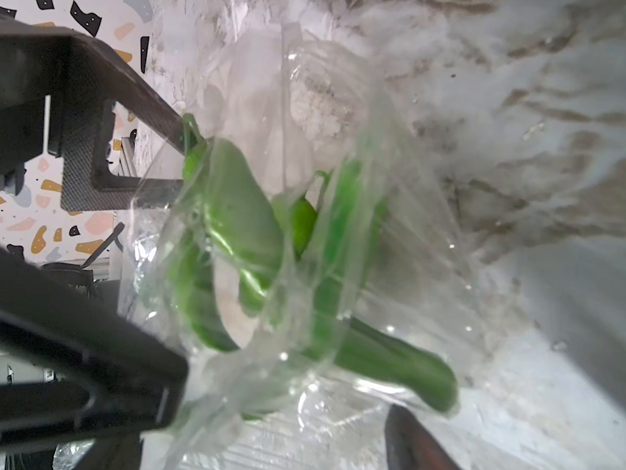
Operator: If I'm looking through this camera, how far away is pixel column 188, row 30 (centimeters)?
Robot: 32.9 centimeters.
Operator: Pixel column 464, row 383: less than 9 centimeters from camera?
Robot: No.
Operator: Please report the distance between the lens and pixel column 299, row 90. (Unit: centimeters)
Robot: 19.8 centimeters.
